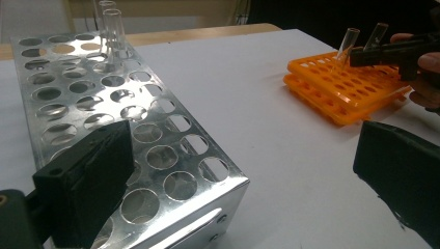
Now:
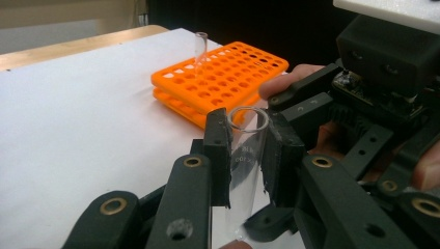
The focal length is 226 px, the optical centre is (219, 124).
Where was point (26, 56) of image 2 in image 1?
[175, 34]
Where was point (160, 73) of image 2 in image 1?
[296, 61]
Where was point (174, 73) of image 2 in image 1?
[309, 64]
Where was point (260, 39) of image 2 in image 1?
hidden
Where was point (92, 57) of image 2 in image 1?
[226, 42]
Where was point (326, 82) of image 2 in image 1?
out of view
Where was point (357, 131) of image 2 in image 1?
out of view
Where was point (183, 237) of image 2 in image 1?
out of view
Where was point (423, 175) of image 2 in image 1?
out of view
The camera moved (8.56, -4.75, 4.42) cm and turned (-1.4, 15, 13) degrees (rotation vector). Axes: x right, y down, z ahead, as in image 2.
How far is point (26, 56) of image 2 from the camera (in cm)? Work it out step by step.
In image 1: (175, 34)
Lens distortion: small
Corrected for the turn = (175, 34) rotated by (1.4, -15, -13) degrees = (85, 39)
Parallax in x = 85 − 26 = 59 px
Pixels from centre = 85 − 219 = -134 px
Depth = (focal length × move right − pixels from centre × move ahead) ÷ parallax = (226 × 8.56 − (-134) × 4.42) ÷ 59 = (1934.56 − (-592.28)) ÷ 59 = 2526.84 ÷ 59 = 42.8 cm
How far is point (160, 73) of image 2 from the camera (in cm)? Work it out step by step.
In image 1: (296, 61)
Lens distortion: small
Corrected for the turn = (296, 61) rotated by (1.4, -15, -13) degrees = (219, 49)
Parallax in x = 219 − 160 = 59 px
Pixels from centre = 219 − 219 = 0 px
Depth = (focal length × move right − pixels from centre × move ahead) ÷ parallax = (226 × 8.56 − 0 × 4.42) ÷ 59 = (1934.56 − 0) ÷ 59 = 1934.56 ÷ 59 = 32.8 cm
